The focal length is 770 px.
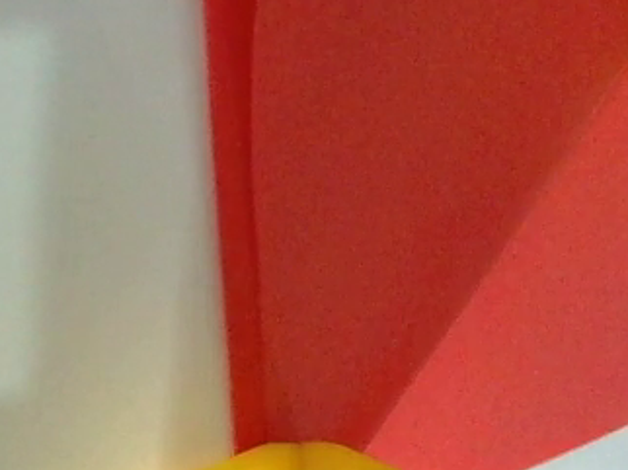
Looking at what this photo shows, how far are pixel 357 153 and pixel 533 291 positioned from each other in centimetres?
3.6

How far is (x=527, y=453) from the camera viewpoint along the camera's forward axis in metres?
0.114

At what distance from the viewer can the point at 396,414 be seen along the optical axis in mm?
99

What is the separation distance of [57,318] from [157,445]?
1.9cm

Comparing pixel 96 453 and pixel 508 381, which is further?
pixel 508 381

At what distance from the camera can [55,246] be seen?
0.071m

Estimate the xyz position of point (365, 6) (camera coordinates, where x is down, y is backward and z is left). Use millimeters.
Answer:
(-24, -81, -5)

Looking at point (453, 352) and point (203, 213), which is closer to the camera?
point (203, 213)

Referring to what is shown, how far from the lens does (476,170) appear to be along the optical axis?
95 millimetres

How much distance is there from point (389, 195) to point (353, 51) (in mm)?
17

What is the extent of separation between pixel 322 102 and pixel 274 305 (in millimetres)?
23

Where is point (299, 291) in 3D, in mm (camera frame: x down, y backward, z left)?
(6, -87, 2)

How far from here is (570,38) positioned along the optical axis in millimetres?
97

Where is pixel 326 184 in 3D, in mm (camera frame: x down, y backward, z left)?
(-6, -85, -1)

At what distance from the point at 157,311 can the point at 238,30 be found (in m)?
0.029

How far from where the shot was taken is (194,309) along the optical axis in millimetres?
80

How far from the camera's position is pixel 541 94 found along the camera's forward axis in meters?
0.097

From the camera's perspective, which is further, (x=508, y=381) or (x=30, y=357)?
(x=508, y=381)

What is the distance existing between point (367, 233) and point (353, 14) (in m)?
0.025

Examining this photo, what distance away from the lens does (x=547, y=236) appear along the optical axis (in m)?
0.104

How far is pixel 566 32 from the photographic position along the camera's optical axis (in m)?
0.096
